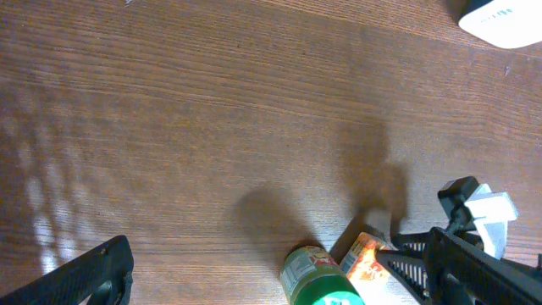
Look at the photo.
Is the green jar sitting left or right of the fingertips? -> right
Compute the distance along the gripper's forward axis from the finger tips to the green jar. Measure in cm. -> 10.6 cm
